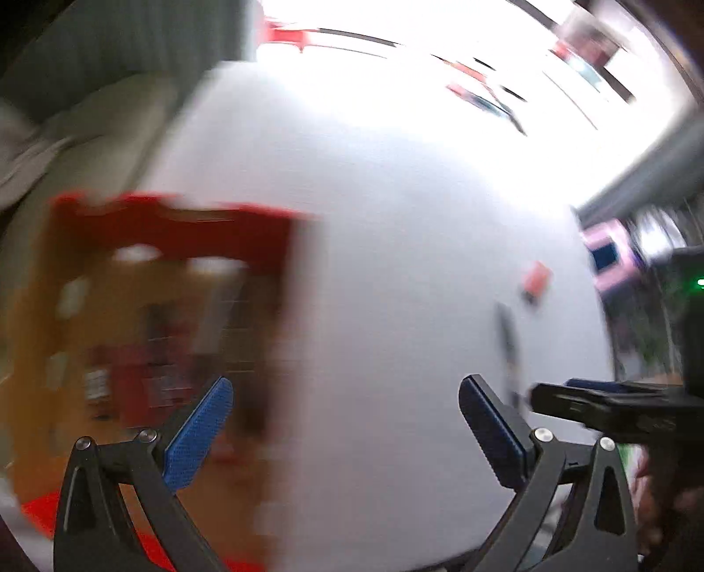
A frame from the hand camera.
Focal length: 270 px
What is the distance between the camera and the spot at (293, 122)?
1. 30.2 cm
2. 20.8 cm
1. 30.2 cm
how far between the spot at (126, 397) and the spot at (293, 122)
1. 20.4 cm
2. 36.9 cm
2. 36.9 cm
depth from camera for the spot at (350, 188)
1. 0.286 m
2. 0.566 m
1. 0.286 m
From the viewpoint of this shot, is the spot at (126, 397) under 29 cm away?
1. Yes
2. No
1. Yes
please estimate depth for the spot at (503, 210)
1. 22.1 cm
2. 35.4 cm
2. 35.4 cm
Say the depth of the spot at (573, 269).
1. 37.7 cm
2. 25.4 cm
1. 37.7 cm
